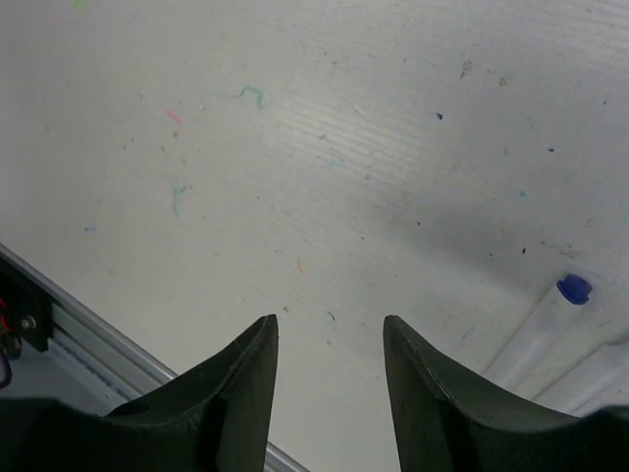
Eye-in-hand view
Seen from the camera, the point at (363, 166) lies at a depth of 204 millimeters.
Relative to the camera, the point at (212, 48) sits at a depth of 228 millimeters.
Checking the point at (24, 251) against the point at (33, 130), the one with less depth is the point at (33, 130).
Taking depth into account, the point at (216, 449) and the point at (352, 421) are 208 millimeters apart.
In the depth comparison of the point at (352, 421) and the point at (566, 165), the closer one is the point at (566, 165).
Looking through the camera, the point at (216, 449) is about 70 millimeters away.
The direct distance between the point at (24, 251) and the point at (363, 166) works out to 363 millimeters.
